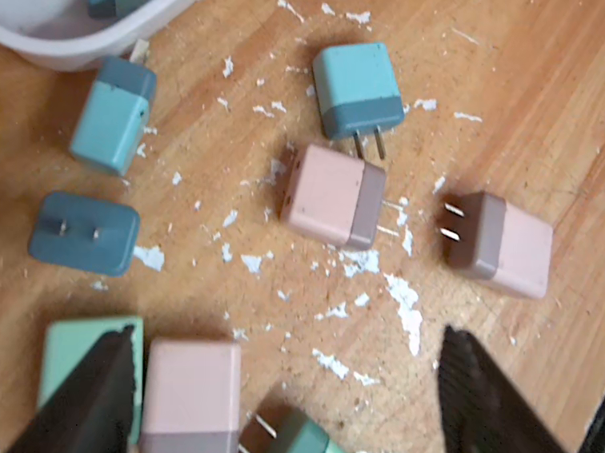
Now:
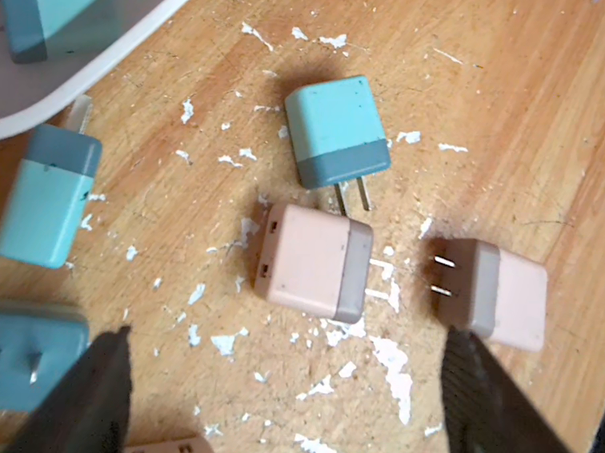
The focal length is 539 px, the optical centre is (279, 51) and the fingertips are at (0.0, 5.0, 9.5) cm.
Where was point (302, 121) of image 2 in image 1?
[325, 76]
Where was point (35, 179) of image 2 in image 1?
[103, 97]
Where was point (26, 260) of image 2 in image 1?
[92, 159]
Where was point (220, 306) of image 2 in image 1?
[250, 231]
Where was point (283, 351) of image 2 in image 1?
[304, 275]
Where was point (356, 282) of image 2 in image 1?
[369, 214]
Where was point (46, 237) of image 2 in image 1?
[110, 141]
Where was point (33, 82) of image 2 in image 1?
[105, 22]
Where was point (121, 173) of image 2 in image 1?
[170, 113]
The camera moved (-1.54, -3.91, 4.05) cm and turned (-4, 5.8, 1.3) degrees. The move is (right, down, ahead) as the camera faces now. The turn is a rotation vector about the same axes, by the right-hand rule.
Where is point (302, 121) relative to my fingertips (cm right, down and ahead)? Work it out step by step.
In image 1: (325, 76)
Lens distortion: small
Without the rotation = (325, 76) rotated by (4, -5.8, -1.3) degrees = (270, 38)
Disparity in y = 38 − 121 = -83 px
Pixels from centre = 38 − 51 = -13 px
Depth = (focal length × move down − pixels from centre × move ahead) / disparity = (539 × (-3.91) − (-13) × 4.05) / (-83) = (-2107.49 − (-52.65)) / (-83) = -2054.84 / (-83) = 24.8 cm
Right of the camera ≈ 1.0 cm
Down from the camera ≈ 3.0 cm
From the fingertips = (right, down, depth) − fingertips = (1.0, 3.0, 24.8) − (0.0, 5.0, 9.5) = (1.0, -2.0, 15.3) cm
Would the fingertips close on that exact spot? no
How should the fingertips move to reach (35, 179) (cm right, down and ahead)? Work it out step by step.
In image 1: (103, 97)
Lens distortion: small
Without the rotation = (103, 97) rotated by (4, -5.8, -1.3) degrees = (42, 65)
Disparity in y = 65 − 179 = -114 px
Pixels from centre = 65 − 51 = 14 px
Depth = (focal length × move down − pixels from centre × move ahead) / disparity = (539 × (-3.91) − 14 × 4.05) / (-114) = (-2107.49 − 56.7) / (-114) = -2164.19 / (-114) = 19.0 cm
Right of the camera ≈ -8.6 cm
Down from the camera ≈ 4.2 cm
From the fingertips = (right, down, depth) − fingertips = (-8.6, 4.2, 19.0) − (0.0, 5.0, 9.5) = (-8.6, -0.8, 9.5) cm
Would the fingertips close on that exact spot? no
